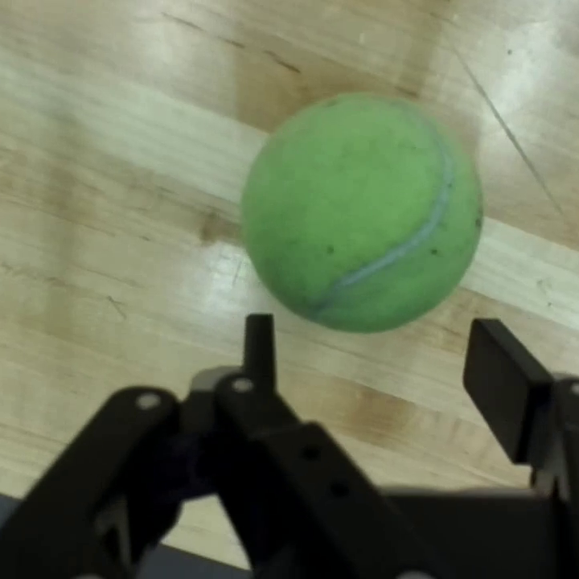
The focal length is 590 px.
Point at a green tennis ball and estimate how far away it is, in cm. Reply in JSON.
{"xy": [360, 202], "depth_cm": 13.7}
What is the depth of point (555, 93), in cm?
17.7
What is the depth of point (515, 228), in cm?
19.7
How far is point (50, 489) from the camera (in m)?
0.09
